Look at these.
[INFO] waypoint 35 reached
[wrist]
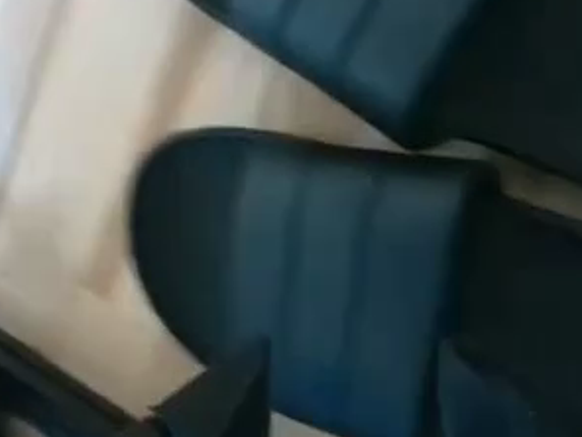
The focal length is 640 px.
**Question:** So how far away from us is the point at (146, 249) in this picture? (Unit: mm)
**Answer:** 252 mm

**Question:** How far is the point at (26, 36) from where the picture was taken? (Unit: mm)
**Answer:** 286 mm

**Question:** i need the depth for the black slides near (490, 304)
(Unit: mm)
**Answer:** 200 mm

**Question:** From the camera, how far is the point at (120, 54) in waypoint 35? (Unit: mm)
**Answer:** 271 mm

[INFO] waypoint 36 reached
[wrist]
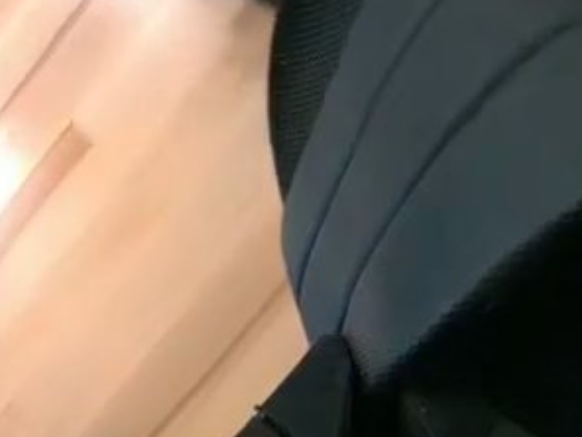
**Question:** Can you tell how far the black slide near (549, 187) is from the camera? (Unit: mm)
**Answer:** 83 mm

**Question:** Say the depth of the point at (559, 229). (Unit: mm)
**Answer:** 80 mm

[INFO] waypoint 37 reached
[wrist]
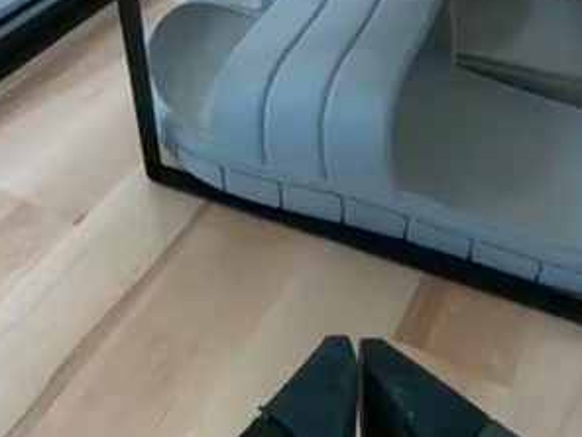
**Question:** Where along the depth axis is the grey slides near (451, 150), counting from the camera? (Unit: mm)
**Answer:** 260 mm

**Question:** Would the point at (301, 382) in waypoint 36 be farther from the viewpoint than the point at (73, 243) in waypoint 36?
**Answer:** no

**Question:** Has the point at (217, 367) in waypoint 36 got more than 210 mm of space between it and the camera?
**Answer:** yes

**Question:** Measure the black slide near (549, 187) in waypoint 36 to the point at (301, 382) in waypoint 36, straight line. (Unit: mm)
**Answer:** 42 mm

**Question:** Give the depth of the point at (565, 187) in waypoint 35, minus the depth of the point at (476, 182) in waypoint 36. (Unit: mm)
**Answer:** 117 mm

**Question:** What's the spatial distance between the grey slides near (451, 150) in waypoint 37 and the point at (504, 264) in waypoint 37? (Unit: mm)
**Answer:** 55 mm

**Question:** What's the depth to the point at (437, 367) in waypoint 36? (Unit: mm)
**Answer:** 87 mm

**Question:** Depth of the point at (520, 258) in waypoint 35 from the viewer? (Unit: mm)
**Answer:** 199 mm

